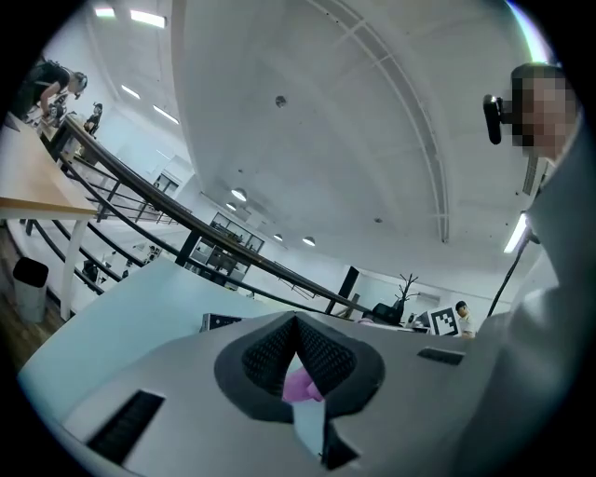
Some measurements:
* **depth gap the point at (315, 189) vs the point at (325, 161):** 0.86 m
* **camera-to-point at (240, 301) distance:** 0.72 m
* **the point at (344, 284) → the point at (325, 161) length:** 4.42 m
* **the point at (293, 178) distance to camera:** 3.61 m
* **range to the point at (292, 213):** 5.13 m
